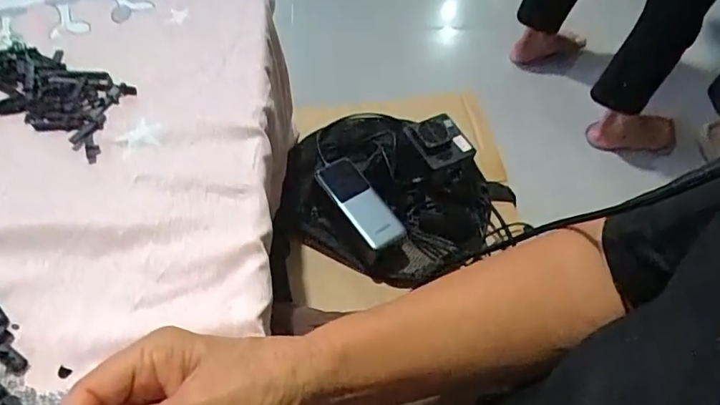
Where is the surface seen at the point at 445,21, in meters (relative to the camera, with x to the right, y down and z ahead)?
(0.222, -0.470, 1.393)

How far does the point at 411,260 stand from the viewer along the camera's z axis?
2.147ft

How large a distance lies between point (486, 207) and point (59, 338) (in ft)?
1.640

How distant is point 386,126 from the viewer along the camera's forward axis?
2.328 ft

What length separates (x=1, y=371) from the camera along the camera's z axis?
1.047 feet

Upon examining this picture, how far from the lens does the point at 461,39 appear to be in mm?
1554

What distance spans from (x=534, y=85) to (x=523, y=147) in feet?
0.490

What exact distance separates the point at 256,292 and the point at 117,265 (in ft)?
0.313

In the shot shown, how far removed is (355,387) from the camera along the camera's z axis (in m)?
0.297

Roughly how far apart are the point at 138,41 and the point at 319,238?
0.981 feet

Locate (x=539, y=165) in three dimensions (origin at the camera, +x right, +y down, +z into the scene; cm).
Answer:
(44.4, -9.1, 132.7)

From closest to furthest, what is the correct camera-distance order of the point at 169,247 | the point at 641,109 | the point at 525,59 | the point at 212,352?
1. the point at 212,352
2. the point at 169,247
3. the point at 641,109
4. the point at 525,59

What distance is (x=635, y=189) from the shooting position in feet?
4.653

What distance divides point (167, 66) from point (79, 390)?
289 mm

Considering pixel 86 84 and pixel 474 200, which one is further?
pixel 474 200

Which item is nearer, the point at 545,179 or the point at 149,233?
the point at 149,233

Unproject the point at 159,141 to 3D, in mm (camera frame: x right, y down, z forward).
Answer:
(-157, -48, 420)

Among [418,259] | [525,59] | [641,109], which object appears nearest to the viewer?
[418,259]

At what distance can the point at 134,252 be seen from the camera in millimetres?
367

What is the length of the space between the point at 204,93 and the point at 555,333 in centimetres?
32.4

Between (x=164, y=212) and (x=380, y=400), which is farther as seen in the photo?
(x=164, y=212)

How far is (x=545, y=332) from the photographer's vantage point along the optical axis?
12.79 inches

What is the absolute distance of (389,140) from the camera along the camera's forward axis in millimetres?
684
